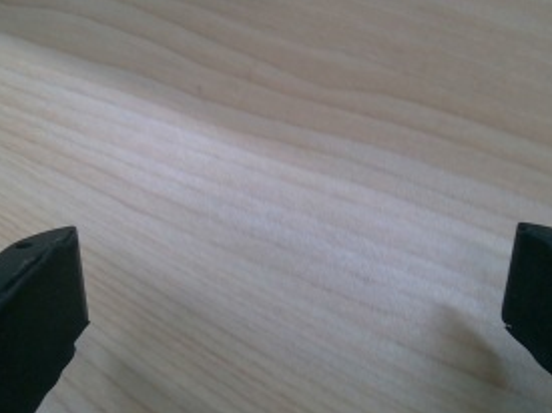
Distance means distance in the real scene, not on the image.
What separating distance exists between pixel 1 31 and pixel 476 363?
0.191 metres

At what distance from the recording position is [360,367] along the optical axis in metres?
0.102

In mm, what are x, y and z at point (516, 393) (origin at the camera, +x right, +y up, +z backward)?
(54, -42, -100)

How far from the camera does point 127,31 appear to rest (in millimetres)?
159

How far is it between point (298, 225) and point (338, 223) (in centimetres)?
1.1

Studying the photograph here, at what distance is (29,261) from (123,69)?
10.1 cm

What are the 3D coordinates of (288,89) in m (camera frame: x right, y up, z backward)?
(0.004, 0.039, -0.145)

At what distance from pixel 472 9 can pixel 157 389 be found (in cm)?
16.7

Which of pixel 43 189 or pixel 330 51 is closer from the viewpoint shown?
pixel 43 189

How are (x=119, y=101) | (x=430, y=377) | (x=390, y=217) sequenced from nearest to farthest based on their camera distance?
(x=430, y=377) < (x=390, y=217) < (x=119, y=101)

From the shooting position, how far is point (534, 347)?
81 millimetres

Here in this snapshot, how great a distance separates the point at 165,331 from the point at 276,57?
99 millimetres

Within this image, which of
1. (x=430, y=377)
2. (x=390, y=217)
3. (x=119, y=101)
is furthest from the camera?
(x=119, y=101)

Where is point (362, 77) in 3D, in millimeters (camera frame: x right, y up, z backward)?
(29, 43, -147)

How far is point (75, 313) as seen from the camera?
0.077m

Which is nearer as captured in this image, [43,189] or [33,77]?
[43,189]

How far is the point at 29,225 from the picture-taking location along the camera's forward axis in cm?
11.9

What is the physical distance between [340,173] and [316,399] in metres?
0.062

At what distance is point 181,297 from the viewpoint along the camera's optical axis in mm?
110

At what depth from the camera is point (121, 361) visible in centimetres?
10.2

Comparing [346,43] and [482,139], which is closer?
[482,139]

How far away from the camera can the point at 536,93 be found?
14.4 centimetres

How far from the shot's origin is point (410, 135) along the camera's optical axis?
0.135 meters
